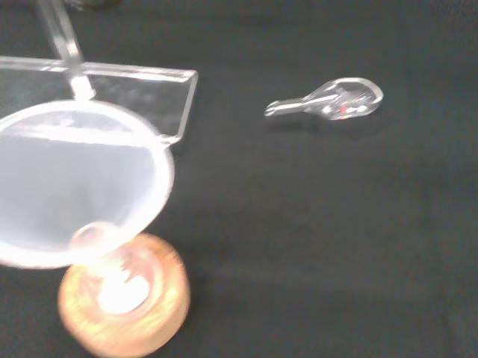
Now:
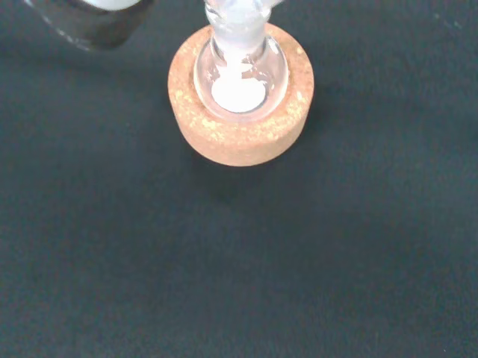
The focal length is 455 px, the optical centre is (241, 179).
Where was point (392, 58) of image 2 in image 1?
[255, 249]
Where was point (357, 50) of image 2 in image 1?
[227, 245]
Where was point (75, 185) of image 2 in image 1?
out of view
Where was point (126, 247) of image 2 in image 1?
out of view
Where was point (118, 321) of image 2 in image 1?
out of view
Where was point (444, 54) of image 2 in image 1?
[296, 242]
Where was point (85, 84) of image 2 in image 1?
out of view
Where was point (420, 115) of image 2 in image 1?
[279, 296]
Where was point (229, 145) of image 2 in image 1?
[111, 344]
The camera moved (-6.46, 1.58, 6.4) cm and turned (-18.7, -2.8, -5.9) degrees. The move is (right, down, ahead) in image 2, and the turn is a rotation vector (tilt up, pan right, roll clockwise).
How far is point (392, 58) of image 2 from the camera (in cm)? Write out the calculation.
Match in image 1: (255, 249)
Lens distortion: small
With the camera's turn undone = (255, 249) rotated by (18.7, 2.8, 5.9) degrees = (278, 102)
Shift in x = 278 - 392 = -114 px
Pixels from centre = 278 - 241 = 37 px
Depth = (focal length · move right - pixels from centre · move ahead) / shift = (455 · (-6.46) - 37 · 6.4) / (-114) = (-2939.3 - 236.8) / (-114) = -3176.1 / (-114) = 27.9 cm
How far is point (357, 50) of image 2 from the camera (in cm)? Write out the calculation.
Match in image 1: (227, 245)
Lens distortion: small
With the camera's turn undone = (227, 245) rotated by (18.7, 2.8, 5.9) degrees = (250, 95)
Shift in x = 250 - 357 = -107 px
Pixels from centre = 250 - 241 = 9 px
Depth = (focal length · move right - pixels from centre · move ahead) / shift = (455 · (-6.46) - 9 · 6.4) / (-107) = (-2939.3 - 57.6) / (-107) = -2996.9 / (-107) = 28.0 cm
